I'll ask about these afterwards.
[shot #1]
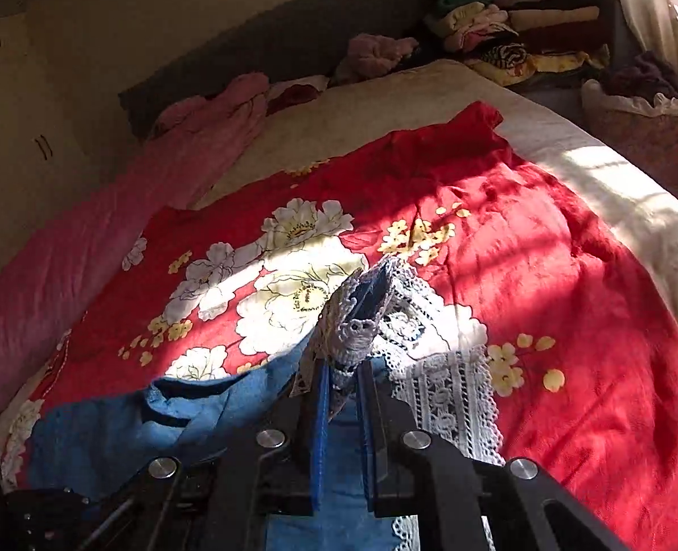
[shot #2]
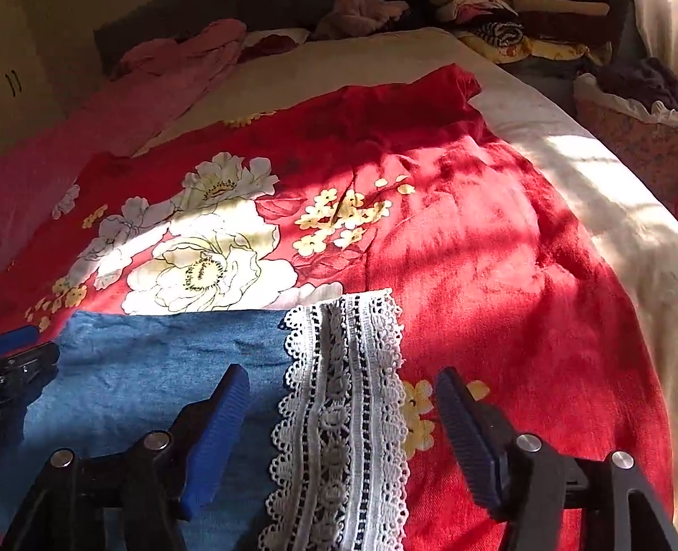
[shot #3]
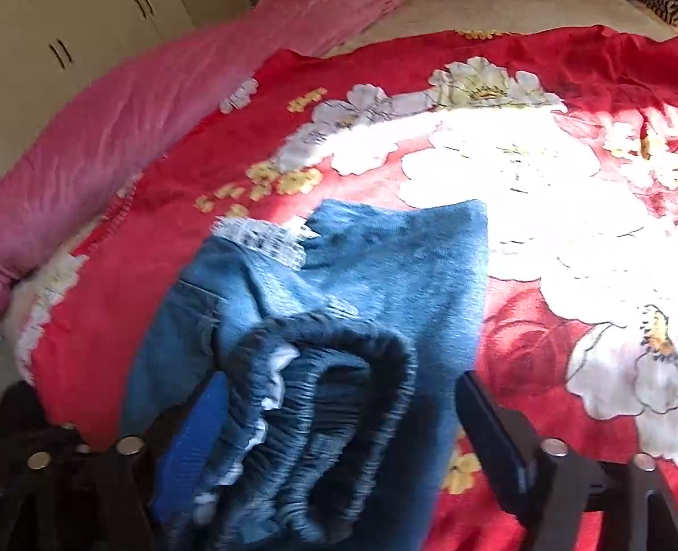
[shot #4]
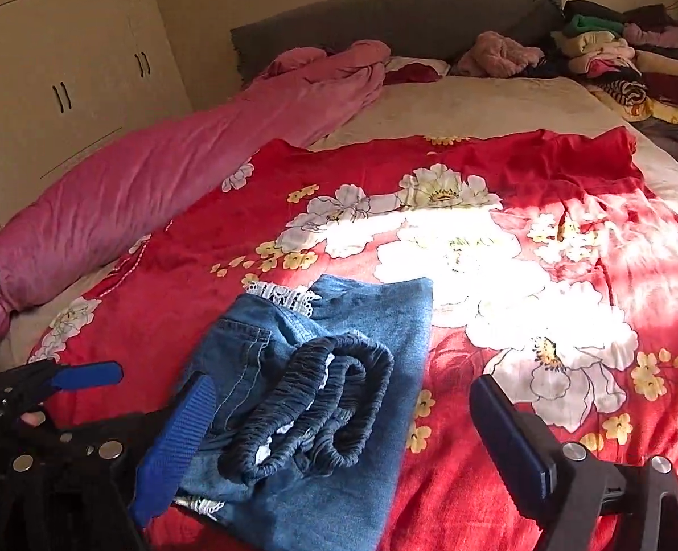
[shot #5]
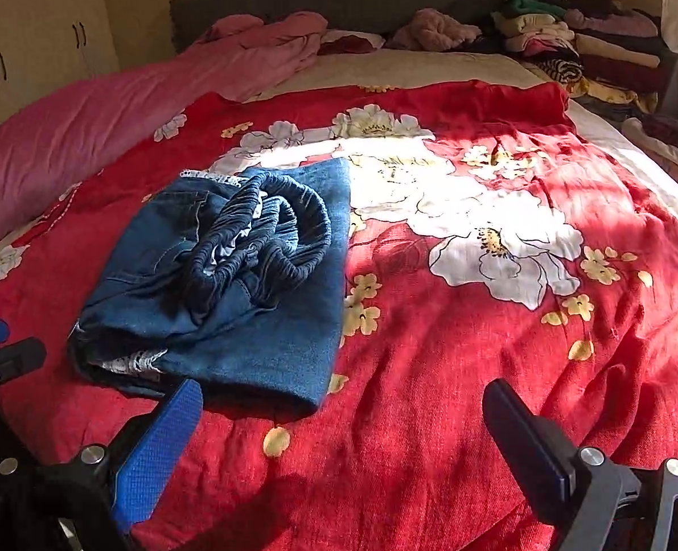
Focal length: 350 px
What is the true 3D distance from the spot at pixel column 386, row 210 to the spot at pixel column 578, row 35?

Approximately 1780 millimeters.

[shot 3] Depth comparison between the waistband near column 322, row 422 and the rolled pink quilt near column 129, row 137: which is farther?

It would be the rolled pink quilt.

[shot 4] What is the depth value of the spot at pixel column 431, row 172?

The spot at pixel column 431, row 172 sits about 493 millimeters away.

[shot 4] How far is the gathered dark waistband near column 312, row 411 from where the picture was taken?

I'd say 204 millimeters.

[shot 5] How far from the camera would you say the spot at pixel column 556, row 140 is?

The camera is 406 millimeters from the spot at pixel column 556, row 140.

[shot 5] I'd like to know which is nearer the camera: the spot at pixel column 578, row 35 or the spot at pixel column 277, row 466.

Should be the spot at pixel column 277, row 466.

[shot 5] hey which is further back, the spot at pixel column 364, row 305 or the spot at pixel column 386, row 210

I'd go with the spot at pixel column 386, row 210.

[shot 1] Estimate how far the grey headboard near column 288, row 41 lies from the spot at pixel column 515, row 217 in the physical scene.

Approximately 1898 millimeters.

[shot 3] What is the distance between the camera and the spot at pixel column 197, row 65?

The spot at pixel column 197, row 65 sits about 542 millimeters away.

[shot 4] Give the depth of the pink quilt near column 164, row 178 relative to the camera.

It's about 633 millimeters away.

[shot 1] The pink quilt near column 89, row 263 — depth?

Looks like 630 millimeters.

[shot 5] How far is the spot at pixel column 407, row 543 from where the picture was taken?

It's about 126 millimeters away.

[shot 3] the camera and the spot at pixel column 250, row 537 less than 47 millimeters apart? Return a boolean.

false

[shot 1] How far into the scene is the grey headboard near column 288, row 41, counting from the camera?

I'd estimate 1663 millimeters.

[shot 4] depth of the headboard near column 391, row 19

1589 millimeters, roughly.

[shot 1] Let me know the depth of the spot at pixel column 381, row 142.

It's about 538 millimeters away.

